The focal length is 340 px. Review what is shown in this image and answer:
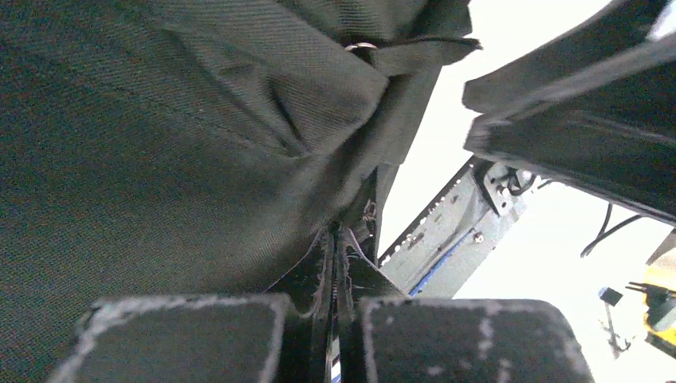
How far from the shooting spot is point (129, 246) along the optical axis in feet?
0.501

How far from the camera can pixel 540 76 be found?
0.177 m

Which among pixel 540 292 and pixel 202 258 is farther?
pixel 540 292

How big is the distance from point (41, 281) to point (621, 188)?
22.1 cm

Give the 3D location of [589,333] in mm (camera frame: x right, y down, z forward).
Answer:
(492, 275, 668)

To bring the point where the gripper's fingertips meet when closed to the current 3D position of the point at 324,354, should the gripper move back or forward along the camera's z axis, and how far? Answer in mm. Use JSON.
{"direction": "back", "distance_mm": 93}

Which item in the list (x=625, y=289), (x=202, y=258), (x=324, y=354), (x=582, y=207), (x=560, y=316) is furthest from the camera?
(x=625, y=289)

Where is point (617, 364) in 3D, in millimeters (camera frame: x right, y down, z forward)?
(627, 386, 767)

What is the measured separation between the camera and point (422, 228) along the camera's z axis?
31.0 centimetres

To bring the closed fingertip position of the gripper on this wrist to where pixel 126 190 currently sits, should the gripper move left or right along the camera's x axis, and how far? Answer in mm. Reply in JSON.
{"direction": "left", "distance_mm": 89}

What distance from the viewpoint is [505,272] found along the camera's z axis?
0.413 metres

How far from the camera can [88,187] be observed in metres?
0.135

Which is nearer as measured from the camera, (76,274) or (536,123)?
(536,123)

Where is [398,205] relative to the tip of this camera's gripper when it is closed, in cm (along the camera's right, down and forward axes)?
(5.0, -0.8, 13.7)

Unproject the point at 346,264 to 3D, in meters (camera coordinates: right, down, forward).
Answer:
(0.002, 0.021, 0.099)

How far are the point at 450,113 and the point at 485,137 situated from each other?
160 mm

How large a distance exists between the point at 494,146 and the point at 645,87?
0.046 meters

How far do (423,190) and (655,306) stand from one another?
8.837 feet

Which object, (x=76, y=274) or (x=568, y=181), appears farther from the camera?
(x=76, y=274)

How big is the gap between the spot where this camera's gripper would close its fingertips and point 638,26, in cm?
17.0

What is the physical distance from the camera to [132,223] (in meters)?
0.151

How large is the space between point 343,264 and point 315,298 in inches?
0.99

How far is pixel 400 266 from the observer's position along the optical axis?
31.4 cm

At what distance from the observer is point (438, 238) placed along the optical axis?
325 mm

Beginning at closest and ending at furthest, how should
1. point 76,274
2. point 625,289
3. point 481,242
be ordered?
point 76,274 < point 481,242 < point 625,289

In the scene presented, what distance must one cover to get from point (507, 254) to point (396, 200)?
200 mm

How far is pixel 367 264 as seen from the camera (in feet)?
0.326
